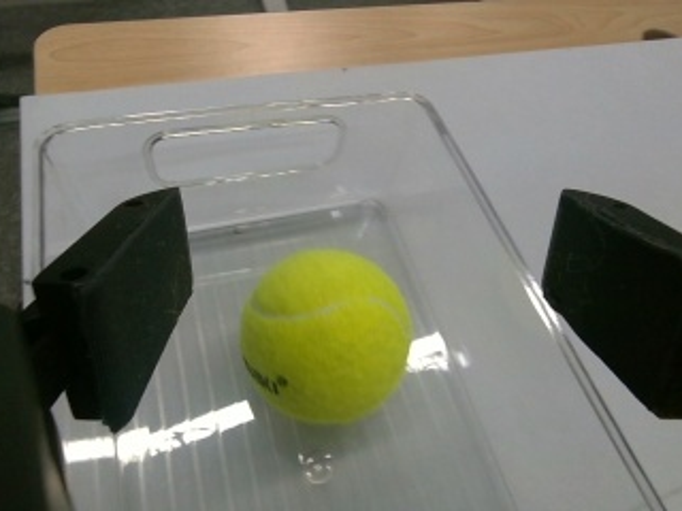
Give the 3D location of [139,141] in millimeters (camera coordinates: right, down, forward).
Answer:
(-81, -46, 186)

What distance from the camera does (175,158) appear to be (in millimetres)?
261

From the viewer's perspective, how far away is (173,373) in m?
0.20

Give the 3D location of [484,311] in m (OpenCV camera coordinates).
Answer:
(0.075, 0.029, 0.241)

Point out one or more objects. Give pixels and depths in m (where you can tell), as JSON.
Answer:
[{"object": "clear tray", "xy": [484, 213]}, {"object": "tennis ball", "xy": [329, 333], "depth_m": 0.149}]

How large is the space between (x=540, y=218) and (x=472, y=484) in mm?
161

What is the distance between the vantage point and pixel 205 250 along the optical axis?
23.4 cm

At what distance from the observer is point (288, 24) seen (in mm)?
378

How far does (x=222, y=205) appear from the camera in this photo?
0.25 m

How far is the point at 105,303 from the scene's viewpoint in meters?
0.07

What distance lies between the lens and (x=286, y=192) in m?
0.26

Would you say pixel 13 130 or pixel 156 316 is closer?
pixel 156 316

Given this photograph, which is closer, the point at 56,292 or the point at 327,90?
the point at 56,292

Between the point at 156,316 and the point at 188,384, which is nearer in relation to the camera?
the point at 156,316

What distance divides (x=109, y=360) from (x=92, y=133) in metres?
0.13

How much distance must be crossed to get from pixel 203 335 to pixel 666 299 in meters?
0.18

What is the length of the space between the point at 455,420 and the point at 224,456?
0.10 metres

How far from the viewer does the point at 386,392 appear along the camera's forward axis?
0.545 feet
